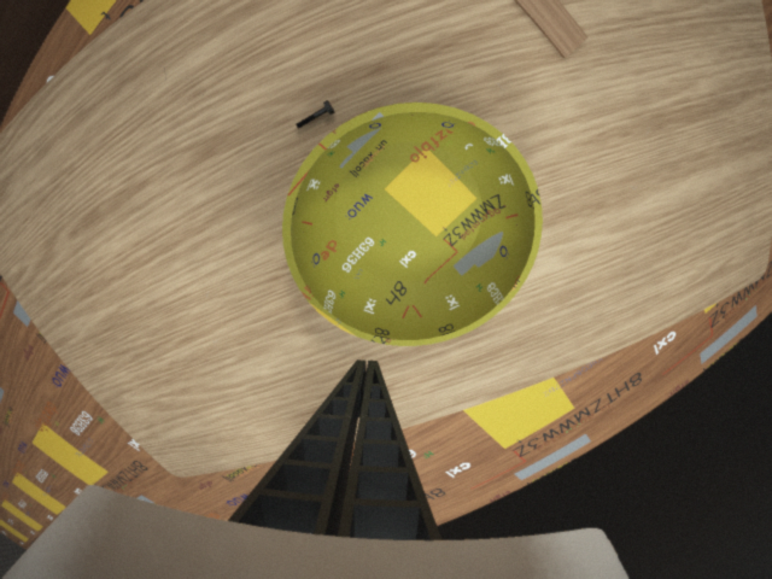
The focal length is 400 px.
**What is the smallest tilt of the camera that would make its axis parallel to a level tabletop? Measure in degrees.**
60

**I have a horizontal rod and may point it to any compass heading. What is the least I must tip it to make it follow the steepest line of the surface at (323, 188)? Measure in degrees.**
44

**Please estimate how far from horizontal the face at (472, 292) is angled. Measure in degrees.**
59

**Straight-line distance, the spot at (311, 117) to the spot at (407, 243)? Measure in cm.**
7.9

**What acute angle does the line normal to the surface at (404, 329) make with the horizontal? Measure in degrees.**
9

